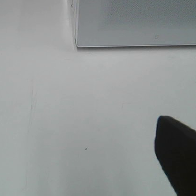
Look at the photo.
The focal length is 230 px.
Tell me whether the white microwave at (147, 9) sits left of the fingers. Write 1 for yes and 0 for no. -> 0
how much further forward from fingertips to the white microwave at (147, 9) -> About 14.8 inches.
